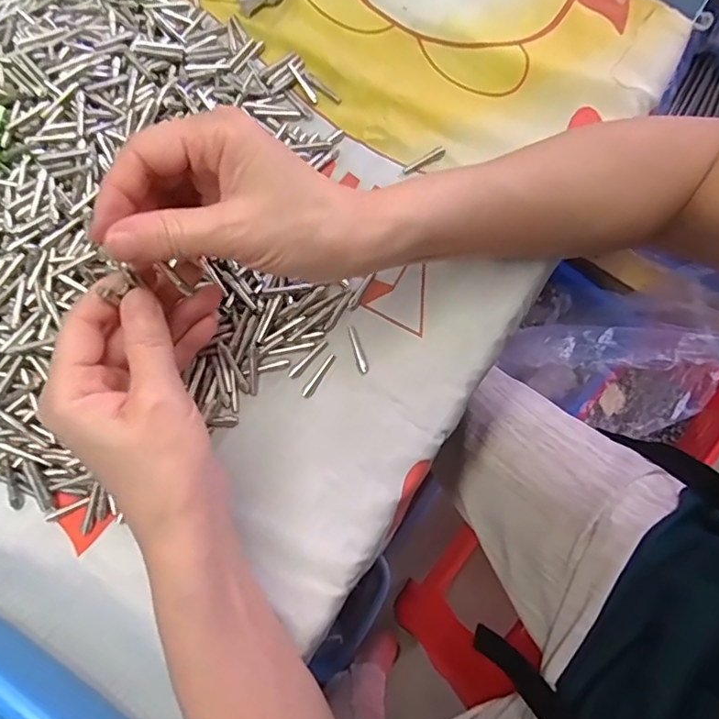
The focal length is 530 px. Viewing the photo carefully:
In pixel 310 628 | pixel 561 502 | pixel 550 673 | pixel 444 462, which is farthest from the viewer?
pixel 444 462

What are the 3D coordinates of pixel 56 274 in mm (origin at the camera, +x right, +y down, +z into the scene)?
(-168, -47, 295)

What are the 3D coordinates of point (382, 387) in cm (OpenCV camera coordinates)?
(1.3, 1.6, 30.7)

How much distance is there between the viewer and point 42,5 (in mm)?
345

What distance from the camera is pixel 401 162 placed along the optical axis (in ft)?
1.095

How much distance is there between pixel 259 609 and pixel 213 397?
0.115 metres

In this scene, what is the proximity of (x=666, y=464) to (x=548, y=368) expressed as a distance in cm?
45.5

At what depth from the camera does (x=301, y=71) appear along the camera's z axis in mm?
343

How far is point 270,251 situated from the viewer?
0.705ft

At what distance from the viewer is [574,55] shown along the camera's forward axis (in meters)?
0.332

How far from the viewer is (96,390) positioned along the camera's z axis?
0.727 ft

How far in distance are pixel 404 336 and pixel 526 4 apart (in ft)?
0.775

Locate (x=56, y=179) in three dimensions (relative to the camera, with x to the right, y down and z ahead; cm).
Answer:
(-17.3, -10.3, 30.3)

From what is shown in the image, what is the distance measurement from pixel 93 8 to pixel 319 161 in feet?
0.603

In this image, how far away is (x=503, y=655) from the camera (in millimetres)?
507

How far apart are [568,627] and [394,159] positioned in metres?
0.399

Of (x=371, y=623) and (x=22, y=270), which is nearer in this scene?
(x=22, y=270)

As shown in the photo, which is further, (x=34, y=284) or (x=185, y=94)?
(x=185, y=94)

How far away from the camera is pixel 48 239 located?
0.298 meters

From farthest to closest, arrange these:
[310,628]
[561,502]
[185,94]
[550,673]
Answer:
[561,502] → [550,673] → [185,94] → [310,628]

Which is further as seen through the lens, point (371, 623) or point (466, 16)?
point (371, 623)

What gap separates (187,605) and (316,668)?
2.611 ft

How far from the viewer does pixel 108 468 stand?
215mm
